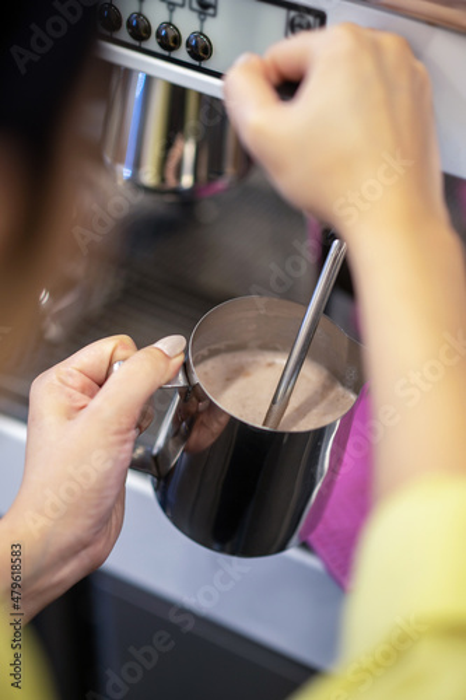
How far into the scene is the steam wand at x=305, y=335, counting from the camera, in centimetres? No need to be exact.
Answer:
About 51 centimetres.
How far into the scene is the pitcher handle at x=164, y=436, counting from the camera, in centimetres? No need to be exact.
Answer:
About 58 centimetres.
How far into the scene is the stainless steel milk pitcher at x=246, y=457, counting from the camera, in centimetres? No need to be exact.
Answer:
About 54 centimetres.
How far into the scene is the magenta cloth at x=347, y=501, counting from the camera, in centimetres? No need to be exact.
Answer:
About 69 centimetres.
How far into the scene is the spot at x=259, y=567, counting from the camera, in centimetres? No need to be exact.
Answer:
About 69 centimetres.
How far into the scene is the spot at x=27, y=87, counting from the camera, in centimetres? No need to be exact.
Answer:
About 54 centimetres.
